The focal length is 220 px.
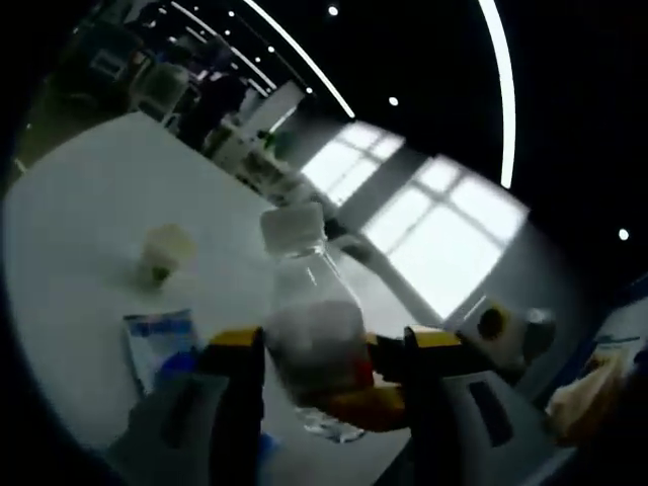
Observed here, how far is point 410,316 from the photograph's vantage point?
1.750m

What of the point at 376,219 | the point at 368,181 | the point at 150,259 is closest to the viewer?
the point at 150,259

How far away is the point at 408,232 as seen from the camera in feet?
8.898

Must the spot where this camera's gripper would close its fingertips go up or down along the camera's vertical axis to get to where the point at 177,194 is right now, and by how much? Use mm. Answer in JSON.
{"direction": "up", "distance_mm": 158}

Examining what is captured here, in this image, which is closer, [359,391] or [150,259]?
[359,391]

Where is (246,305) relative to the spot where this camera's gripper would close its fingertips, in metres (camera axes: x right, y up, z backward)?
(-0.163, -0.080, -0.252)

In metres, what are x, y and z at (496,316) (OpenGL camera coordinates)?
(0.127, -0.061, -0.122)

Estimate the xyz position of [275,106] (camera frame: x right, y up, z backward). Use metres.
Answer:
(-1.434, 3.287, -4.585)

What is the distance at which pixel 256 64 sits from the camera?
413.3 centimetres

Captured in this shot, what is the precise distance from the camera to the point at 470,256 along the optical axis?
2132mm

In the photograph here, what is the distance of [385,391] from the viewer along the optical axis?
0.094 meters

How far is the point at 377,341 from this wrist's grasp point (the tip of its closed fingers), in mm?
59

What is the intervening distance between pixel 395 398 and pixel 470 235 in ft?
8.824

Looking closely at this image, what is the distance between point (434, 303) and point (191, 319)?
2.446 metres

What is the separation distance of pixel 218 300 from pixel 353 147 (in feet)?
13.621

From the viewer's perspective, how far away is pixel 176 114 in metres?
1.547

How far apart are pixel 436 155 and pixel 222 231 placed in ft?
10.834

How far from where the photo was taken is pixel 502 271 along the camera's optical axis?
6.025 feet

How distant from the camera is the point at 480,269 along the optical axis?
2.006 m

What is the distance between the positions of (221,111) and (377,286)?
2.449 meters

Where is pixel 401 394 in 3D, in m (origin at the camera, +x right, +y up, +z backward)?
(0.039, -0.090, -0.094)

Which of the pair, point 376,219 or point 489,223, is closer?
point 489,223

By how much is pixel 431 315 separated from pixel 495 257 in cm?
100.8

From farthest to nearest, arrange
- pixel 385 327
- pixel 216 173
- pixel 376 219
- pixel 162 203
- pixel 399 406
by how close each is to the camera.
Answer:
pixel 376 219 > pixel 385 327 > pixel 216 173 > pixel 162 203 > pixel 399 406

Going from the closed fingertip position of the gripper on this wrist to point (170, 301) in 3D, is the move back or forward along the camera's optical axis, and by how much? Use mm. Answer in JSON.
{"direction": "forward", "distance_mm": 109}

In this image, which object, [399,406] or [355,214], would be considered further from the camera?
[355,214]

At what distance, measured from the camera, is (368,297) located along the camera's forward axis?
1162 mm
